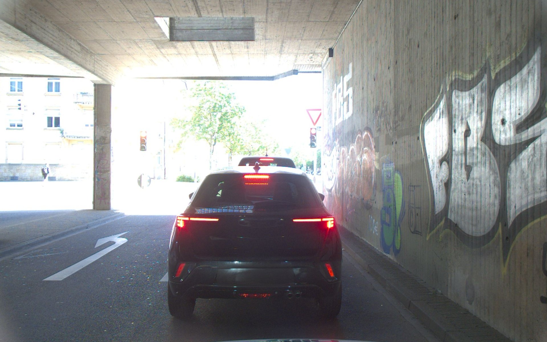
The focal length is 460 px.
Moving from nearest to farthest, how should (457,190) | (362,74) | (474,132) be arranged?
(474,132) → (457,190) → (362,74)

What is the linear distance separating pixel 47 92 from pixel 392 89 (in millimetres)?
47313

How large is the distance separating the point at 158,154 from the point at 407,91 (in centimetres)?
5404

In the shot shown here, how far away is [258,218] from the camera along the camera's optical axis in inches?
163

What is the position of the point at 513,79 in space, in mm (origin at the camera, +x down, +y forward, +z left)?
(-739, 4036, -2064)

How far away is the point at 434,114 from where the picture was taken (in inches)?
229

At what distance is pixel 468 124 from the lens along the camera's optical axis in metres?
4.91

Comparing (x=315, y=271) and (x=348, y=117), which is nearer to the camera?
(x=315, y=271)

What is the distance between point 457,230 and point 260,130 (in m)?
72.2

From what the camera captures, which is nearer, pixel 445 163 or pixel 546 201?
pixel 546 201

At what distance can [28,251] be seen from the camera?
27.3 ft

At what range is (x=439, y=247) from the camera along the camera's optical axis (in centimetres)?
565

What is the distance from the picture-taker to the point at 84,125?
155 ft

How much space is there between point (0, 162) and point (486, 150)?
841 cm

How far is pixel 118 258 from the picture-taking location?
7.86m

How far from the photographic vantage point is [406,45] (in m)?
7.00

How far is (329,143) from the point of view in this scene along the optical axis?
47.3ft

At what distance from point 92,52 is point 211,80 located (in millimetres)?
4998

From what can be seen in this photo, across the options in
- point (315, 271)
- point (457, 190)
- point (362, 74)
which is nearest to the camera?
point (315, 271)

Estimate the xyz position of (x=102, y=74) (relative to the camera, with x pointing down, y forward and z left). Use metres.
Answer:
(-2.80, 14.38, 5.49)

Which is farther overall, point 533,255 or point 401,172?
point 401,172

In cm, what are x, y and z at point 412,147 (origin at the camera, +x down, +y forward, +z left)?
(-29, 669, -195)

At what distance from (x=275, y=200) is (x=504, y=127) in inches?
87.1
